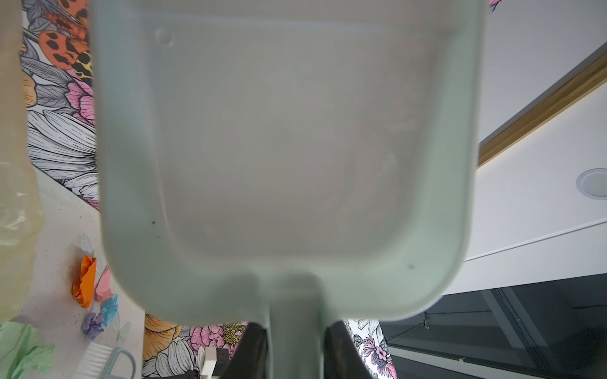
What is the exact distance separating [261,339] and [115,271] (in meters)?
0.062

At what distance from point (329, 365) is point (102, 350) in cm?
77.1

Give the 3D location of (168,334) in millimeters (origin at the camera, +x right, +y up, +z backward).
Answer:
(-504, -565, -846)

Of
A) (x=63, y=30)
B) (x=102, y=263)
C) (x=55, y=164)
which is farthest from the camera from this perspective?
(x=102, y=263)

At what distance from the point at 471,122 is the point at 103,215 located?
0.149 metres

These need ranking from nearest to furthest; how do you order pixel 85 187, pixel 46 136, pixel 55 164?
pixel 46 136, pixel 55 164, pixel 85 187

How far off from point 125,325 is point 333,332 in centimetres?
86.7

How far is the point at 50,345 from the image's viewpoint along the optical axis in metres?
0.408

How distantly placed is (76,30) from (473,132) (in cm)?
45.0

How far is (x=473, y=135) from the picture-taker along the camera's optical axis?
0.288 feet

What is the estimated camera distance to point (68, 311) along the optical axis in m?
0.458

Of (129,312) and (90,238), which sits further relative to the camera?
(129,312)

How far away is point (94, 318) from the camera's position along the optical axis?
0.514m

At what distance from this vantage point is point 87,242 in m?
0.537

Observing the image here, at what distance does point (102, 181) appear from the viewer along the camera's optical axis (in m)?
0.079

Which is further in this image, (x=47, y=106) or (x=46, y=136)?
(x=46, y=136)

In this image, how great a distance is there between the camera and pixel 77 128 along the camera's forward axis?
0.398m

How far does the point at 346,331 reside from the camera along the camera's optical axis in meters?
0.072

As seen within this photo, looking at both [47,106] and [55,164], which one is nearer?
[47,106]

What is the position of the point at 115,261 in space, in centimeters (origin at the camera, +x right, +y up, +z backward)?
(-7.0, -2.9, -8.3)

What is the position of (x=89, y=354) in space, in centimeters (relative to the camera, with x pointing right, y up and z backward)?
(-48.1, -37.7, -49.8)

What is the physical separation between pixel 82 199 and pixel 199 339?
26.39 inches

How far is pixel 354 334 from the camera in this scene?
95.8cm
